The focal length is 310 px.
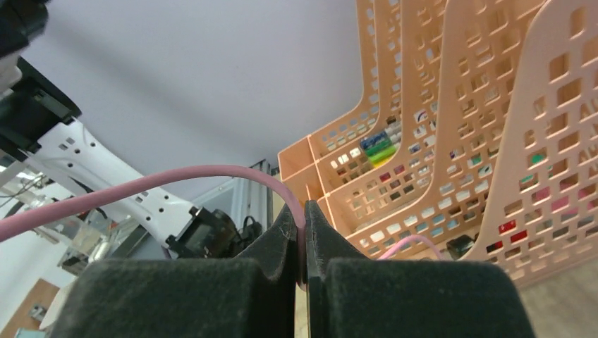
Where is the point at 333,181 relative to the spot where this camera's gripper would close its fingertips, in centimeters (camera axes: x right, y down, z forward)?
(4.7, -0.4, 34.3)

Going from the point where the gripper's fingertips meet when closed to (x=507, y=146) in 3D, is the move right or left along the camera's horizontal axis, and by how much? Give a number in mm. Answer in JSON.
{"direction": "right", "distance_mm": 129}

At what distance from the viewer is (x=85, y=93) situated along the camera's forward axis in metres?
0.593

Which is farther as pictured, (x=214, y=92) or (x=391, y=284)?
(x=214, y=92)

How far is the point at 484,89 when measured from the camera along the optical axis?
254 mm

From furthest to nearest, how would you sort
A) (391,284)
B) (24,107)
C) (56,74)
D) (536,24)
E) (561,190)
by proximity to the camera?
1. (56,74)
2. (24,107)
3. (561,190)
4. (536,24)
5. (391,284)

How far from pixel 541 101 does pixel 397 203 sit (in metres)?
0.268

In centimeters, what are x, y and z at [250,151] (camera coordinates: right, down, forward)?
(-12.7, -5.4, 72.0)

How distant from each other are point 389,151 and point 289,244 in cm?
37.6

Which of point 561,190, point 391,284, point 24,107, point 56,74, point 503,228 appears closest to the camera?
point 391,284

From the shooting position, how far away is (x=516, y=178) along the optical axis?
21.0 centimetres

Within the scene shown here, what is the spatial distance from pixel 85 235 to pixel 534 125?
1082 mm

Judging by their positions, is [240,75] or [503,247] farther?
[240,75]

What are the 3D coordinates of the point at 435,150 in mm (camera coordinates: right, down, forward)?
(123, -22, 287)

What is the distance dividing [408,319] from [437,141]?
0.278 m

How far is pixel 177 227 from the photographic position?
404mm

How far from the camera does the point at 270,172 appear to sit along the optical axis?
71.0cm

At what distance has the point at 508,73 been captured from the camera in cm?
24.9

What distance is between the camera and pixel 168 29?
54.0cm

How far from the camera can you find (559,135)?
192 millimetres

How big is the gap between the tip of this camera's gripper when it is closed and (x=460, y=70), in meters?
0.186

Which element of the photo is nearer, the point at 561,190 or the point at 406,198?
the point at 561,190

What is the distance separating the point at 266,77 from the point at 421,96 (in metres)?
0.355

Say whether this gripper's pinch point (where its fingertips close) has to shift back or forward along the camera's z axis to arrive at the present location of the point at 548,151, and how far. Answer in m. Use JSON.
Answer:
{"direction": "forward", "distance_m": 0.049}

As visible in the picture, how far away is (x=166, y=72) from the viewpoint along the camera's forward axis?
58.7 cm

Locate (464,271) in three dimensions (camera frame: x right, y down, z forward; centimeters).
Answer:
(1.7, 1.1, 3.3)

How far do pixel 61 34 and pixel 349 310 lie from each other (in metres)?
0.702
